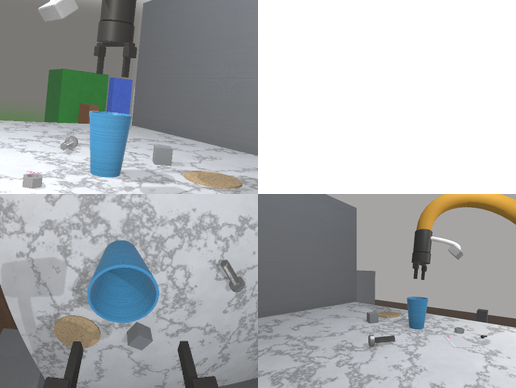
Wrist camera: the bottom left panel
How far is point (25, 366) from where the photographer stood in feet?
3.85

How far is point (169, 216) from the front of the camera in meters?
0.23

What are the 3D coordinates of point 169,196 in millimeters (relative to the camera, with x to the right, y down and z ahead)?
(56, -133, 216)

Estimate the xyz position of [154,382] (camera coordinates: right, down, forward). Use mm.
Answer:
(86, 308, 528)

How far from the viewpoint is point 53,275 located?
27.5cm

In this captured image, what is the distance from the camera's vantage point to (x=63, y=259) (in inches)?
10.27

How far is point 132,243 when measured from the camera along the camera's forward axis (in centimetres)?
25.6

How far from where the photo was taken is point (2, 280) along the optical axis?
26.7 cm

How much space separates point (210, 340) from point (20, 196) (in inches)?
19.82

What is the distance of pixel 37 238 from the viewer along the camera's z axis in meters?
0.23

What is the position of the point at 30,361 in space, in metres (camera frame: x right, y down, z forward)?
(-0.838, 0.571, 1.220)

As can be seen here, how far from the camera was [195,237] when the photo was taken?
0.829 feet

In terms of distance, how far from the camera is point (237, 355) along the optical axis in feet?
1.57
